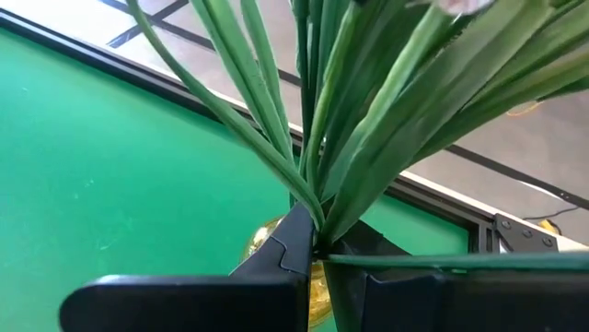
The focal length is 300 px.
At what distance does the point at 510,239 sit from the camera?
0.283 m

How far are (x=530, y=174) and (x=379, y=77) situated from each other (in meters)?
1.936

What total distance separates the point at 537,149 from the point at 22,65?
2.178 meters

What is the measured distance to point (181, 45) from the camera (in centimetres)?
174.7

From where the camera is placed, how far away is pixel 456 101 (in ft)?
0.252

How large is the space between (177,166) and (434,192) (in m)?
0.262

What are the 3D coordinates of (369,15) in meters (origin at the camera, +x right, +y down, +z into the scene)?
(0.021, -0.040, 0.080)

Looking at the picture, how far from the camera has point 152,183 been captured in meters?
0.279

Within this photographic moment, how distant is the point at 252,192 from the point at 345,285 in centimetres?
22.1

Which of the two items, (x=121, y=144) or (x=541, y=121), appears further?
(x=541, y=121)

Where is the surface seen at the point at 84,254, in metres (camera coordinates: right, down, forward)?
(-0.165, 0.070, 0.235)

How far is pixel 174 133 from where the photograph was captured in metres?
0.316

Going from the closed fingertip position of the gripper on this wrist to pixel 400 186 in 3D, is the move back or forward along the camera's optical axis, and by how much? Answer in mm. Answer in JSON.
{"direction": "forward", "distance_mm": 199}

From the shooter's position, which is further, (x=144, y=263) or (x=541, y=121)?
(x=541, y=121)

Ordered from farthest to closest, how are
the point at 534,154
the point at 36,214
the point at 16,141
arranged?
the point at 534,154 > the point at 16,141 > the point at 36,214

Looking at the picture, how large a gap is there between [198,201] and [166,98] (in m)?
0.139

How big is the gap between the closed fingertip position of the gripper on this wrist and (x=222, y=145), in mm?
227

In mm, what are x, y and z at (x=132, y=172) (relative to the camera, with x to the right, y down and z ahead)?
(-151, 7, 282)

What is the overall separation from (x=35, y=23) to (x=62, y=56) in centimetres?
5.0

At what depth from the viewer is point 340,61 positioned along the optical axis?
0.282 ft

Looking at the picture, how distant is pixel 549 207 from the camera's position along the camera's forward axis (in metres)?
1.469

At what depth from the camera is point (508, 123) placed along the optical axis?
5.870 feet

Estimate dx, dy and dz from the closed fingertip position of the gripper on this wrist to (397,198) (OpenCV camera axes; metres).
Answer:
(0.097, 0.016, 0.202)

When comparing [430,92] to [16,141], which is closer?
[430,92]

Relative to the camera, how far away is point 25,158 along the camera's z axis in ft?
0.897

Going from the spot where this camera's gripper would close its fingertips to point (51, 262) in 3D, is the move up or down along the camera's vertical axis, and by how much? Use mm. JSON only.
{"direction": "down", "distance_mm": 56}

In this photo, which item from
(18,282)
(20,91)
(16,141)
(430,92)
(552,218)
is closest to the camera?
(430,92)
